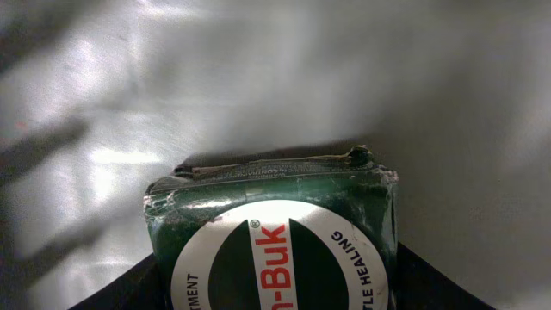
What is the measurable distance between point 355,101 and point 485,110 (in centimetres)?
4.2

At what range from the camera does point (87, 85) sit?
0.265 ft

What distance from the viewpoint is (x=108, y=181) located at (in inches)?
3.49

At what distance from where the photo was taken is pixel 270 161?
3.30 inches

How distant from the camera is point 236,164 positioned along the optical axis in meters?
0.09

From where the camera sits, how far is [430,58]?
83mm

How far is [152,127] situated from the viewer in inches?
3.35

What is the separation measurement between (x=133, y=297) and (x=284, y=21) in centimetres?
8.1

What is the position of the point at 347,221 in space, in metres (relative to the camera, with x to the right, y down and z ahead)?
(0.017, 0.016, 0.066)

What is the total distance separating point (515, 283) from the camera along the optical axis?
0.11m

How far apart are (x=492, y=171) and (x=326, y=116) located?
0.06 meters

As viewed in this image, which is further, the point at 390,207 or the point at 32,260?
the point at 32,260

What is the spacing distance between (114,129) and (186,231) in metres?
0.04

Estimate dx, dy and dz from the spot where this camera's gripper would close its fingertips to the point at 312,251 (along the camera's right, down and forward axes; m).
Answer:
(0.010, -0.010, -0.028)

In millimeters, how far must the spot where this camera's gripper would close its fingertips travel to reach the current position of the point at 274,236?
32

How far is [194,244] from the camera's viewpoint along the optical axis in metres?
0.07

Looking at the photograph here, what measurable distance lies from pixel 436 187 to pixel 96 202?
113mm

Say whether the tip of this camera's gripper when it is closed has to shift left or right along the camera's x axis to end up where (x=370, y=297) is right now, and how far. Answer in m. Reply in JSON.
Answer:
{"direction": "right", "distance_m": 0.024}

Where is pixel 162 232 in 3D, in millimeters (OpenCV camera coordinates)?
(-28, 19, 67)

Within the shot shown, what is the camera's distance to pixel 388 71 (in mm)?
84

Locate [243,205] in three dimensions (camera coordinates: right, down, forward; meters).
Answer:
(-0.008, 0.012, 0.066)

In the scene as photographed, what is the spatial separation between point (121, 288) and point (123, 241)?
1.35 inches
